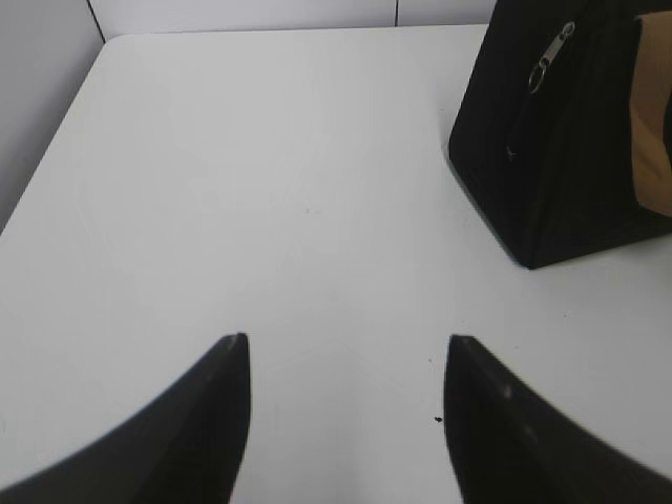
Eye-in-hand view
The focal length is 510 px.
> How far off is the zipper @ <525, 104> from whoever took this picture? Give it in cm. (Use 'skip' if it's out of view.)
34.8 centimeters
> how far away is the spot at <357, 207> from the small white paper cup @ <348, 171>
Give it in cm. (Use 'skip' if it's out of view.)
skip
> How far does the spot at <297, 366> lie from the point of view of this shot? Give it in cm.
33.8 centimeters
